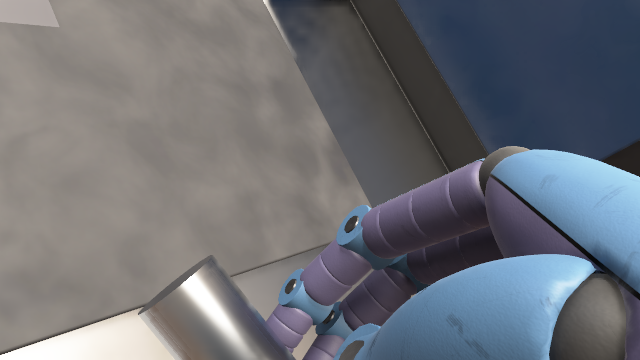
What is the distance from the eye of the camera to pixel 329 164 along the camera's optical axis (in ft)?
1.262

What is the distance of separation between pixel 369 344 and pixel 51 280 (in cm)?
16.0

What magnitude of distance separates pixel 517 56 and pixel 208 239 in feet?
0.983

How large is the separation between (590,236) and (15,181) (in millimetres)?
227

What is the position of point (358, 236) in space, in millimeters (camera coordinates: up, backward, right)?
(-18, -169, 12)

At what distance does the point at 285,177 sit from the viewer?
0.347 meters

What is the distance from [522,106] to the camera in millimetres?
444

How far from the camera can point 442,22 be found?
0.480 m

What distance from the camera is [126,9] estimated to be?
0.329 meters

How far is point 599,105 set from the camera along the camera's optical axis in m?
0.408

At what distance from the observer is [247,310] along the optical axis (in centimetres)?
16.4

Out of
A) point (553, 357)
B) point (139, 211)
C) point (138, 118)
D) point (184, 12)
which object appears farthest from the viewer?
point (184, 12)

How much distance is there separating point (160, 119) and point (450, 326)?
24.6 centimetres

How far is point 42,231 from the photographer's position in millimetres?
230

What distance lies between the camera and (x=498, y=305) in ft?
0.284

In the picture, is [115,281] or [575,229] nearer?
[575,229]

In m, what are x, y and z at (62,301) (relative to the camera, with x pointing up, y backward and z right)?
(-0.049, -0.221, -0.105)

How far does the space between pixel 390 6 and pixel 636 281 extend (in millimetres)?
471

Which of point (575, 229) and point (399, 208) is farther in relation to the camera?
point (399, 208)

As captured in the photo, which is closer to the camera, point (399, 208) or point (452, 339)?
point (452, 339)

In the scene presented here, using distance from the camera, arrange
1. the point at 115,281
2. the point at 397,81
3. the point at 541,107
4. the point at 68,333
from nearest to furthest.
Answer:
1. the point at 68,333
2. the point at 115,281
3. the point at 541,107
4. the point at 397,81

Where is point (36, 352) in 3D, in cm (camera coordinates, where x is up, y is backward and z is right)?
(-6.6, -20.9, -10.9)

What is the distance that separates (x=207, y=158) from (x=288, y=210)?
59 mm
